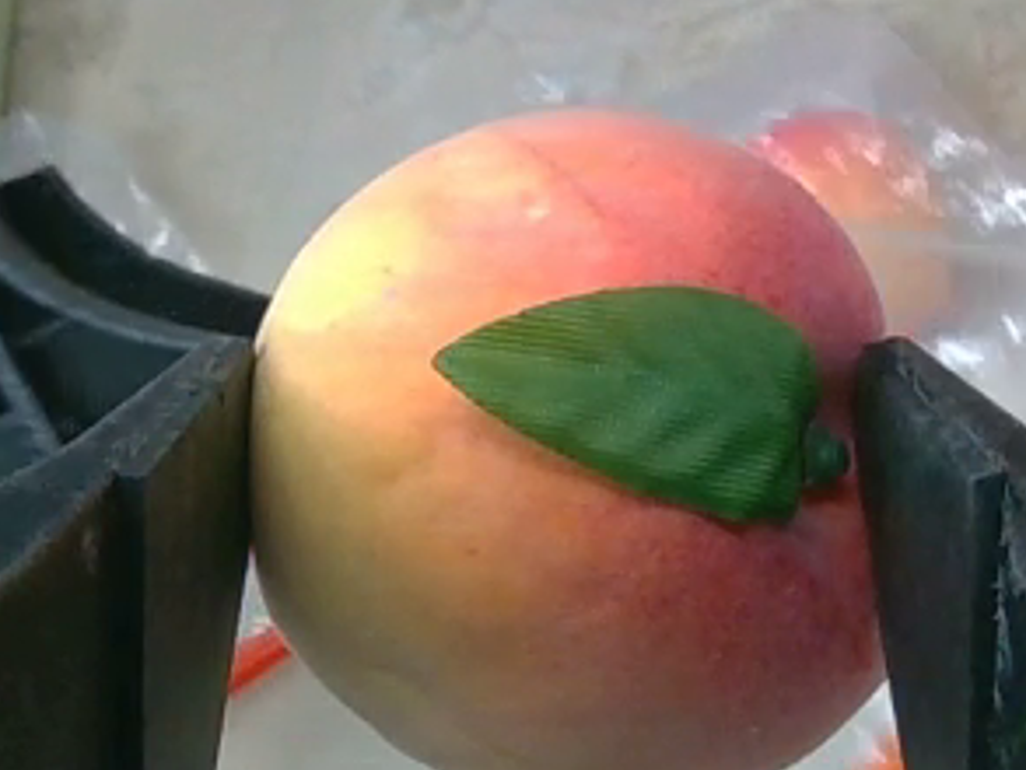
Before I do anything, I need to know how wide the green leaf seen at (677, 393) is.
1.9 cm
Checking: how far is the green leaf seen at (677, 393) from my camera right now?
12.6 cm
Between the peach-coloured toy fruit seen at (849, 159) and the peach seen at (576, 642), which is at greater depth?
The peach-coloured toy fruit
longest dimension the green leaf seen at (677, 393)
3.6 cm
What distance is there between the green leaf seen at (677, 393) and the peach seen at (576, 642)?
2.4 cm
